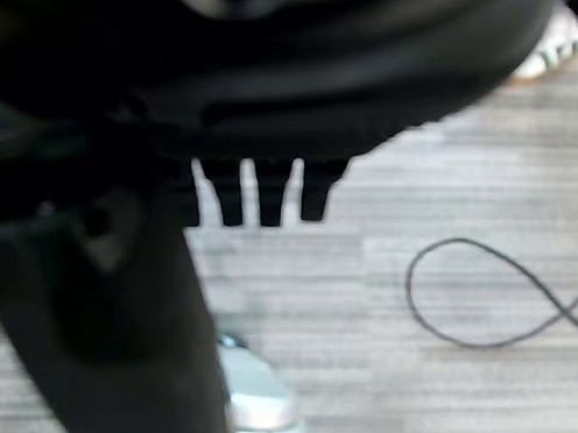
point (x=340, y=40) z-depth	50 millimetres
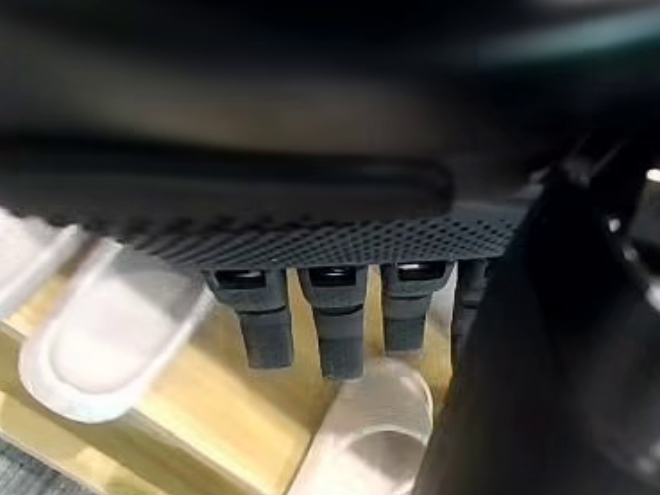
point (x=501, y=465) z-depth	61 millimetres
